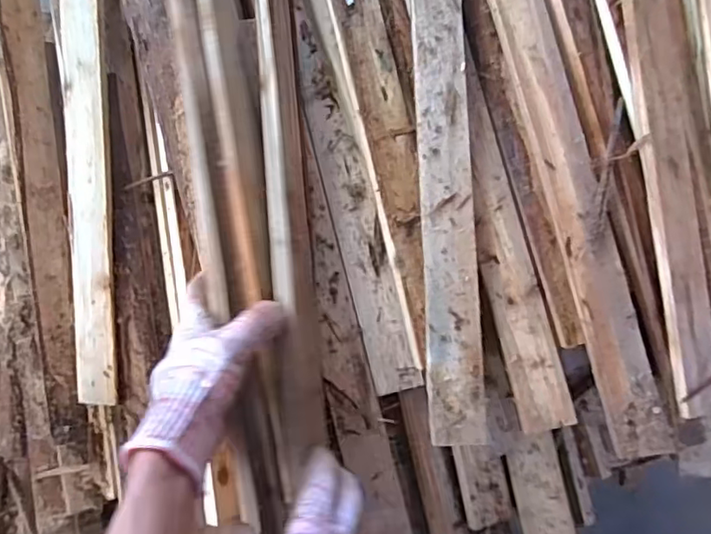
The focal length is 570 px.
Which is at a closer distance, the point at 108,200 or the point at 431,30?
the point at 431,30

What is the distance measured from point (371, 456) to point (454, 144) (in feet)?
0.884

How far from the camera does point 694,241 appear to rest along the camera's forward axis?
0.481 meters

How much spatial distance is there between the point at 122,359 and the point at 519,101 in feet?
1.471

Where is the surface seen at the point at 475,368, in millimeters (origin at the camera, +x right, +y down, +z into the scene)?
(91, 77, 466)

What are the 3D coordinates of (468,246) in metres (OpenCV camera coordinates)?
(0.089, -0.018, 0.472)

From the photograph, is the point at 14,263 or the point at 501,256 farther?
the point at 14,263

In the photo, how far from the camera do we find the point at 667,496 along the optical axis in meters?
1.427

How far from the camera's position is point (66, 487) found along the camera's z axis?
0.619 metres

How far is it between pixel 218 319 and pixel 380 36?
27.4 cm

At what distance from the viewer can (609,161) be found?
0.489m

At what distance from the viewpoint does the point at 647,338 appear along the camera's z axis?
1.647 ft

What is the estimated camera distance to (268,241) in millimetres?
458

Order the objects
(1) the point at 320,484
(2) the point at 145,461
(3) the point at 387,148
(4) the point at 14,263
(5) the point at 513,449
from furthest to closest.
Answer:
(4) the point at 14,263, (5) the point at 513,449, (3) the point at 387,148, (1) the point at 320,484, (2) the point at 145,461

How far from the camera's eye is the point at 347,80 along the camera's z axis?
0.483 m

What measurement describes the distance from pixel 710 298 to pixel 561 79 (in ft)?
0.681

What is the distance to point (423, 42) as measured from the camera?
47.8 cm

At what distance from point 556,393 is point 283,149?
0.291 metres

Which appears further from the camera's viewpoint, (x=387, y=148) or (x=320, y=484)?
(x=387, y=148)

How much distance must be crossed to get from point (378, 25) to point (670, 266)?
0.303m

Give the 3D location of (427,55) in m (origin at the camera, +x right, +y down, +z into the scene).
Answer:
(0.060, -0.179, 0.477)

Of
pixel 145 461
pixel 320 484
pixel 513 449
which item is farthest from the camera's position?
pixel 513 449

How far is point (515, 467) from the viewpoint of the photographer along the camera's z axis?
53.1cm
